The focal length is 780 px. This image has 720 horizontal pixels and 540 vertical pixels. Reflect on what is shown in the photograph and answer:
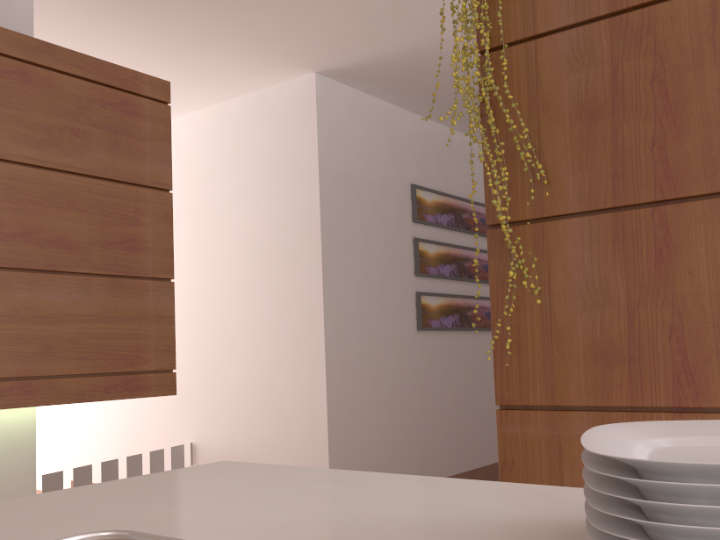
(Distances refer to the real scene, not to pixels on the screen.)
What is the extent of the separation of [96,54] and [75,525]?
3.77 m

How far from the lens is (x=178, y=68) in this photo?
4206 mm

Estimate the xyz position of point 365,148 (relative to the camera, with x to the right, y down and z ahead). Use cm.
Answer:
(3, -73, 469)

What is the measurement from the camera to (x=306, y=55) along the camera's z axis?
162 inches

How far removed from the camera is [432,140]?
5.35 m

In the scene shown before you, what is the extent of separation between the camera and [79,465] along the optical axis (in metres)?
5.45

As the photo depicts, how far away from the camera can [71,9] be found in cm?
346

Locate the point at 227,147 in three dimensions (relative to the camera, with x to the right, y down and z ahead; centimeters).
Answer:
(-80, -75, 474)

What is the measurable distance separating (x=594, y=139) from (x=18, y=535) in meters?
1.36

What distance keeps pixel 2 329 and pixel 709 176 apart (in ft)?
6.53

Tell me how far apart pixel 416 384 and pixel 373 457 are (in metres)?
0.63

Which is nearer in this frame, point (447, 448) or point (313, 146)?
point (313, 146)

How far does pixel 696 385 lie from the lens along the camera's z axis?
147 centimetres

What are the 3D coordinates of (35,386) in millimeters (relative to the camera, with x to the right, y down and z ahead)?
(-1024, 368, 2423)

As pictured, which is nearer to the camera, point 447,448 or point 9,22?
point 9,22

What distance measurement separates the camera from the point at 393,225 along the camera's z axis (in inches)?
191

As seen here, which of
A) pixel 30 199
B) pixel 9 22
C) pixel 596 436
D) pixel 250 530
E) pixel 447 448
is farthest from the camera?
pixel 447 448

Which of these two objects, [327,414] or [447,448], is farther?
[447,448]

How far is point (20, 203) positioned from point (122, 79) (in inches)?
25.3

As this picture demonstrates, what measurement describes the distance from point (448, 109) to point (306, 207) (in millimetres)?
1376

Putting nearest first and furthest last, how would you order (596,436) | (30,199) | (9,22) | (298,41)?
(596,436)
(30,199)
(9,22)
(298,41)

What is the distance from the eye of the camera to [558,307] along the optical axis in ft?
5.39

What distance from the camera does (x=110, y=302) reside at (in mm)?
2681
